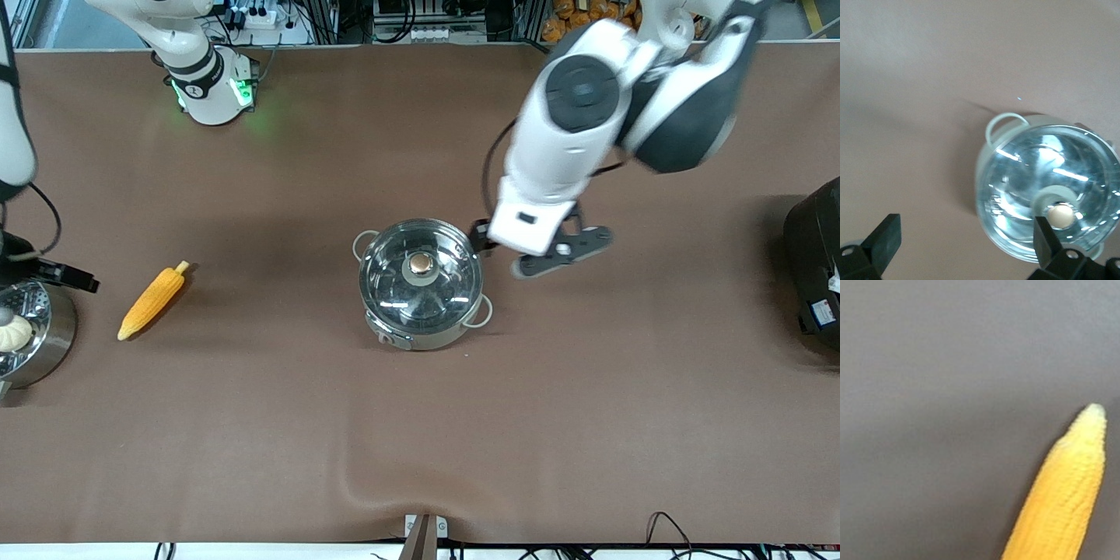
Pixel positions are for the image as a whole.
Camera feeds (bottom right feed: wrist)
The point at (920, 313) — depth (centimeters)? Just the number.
38.3
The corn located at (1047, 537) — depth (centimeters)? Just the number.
35.4
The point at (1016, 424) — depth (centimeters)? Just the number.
38.5
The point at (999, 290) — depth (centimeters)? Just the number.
37.3
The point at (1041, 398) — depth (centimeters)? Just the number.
38.0
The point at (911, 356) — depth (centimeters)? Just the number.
38.8
